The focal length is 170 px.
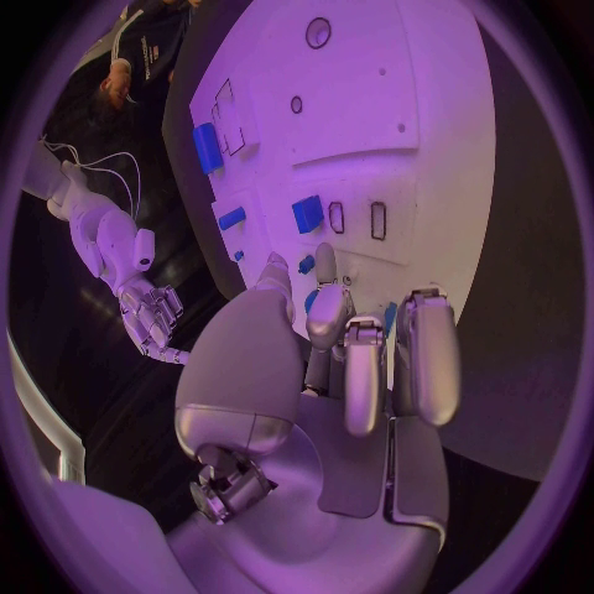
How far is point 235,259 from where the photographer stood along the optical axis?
0.937ft

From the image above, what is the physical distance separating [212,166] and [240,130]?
8.4 cm

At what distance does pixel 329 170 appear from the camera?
0.124 m

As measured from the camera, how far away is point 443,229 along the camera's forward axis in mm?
90

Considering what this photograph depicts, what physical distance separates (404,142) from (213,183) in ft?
0.984

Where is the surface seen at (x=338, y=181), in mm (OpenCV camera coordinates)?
(31, -77, 124)

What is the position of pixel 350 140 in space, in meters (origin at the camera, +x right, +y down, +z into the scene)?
(0.036, -0.090, 0.097)

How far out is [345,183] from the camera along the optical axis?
12.1cm

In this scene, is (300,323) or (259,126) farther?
(300,323)

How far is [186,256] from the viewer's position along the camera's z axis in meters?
0.987

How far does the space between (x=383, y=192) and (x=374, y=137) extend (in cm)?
3.3

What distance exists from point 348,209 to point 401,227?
46 millimetres

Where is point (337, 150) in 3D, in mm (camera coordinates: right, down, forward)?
(28, -90, 107)

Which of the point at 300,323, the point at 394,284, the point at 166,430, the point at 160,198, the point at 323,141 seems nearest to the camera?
the point at 323,141

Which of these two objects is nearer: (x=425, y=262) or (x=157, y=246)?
(x=425, y=262)

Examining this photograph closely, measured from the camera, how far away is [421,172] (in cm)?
8.3

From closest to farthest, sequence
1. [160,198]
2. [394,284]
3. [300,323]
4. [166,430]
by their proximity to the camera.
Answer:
[394,284] → [300,323] → [166,430] → [160,198]

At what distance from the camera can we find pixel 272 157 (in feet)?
0.502

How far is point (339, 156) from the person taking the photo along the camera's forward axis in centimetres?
11.4

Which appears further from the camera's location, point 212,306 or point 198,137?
point 212,306

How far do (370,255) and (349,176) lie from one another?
0.057 meters

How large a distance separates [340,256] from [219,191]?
23.4 cm

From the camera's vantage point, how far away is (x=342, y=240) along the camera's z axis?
0.151 m
